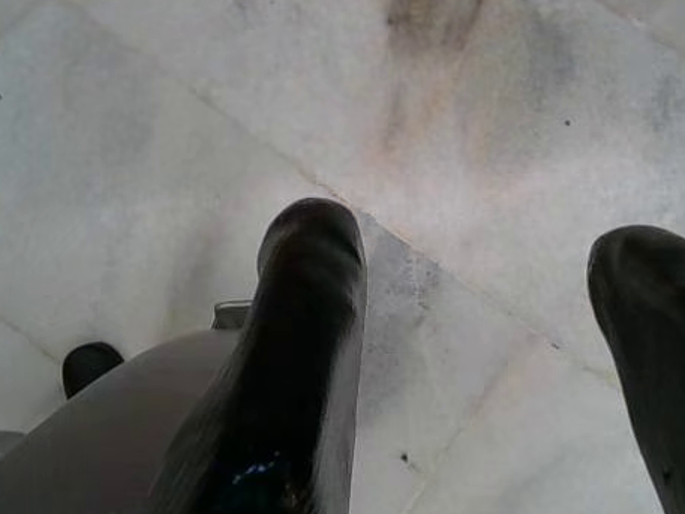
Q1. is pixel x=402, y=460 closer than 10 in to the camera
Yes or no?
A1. No.

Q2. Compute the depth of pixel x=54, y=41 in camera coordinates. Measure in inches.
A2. 26.3 in.

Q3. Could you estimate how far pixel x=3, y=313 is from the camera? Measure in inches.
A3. 26.8 in.

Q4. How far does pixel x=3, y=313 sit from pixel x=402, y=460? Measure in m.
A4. 0.455 m.

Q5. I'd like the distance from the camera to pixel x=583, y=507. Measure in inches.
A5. 24.6 in.

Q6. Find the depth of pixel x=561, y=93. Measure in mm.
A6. 618 mm.

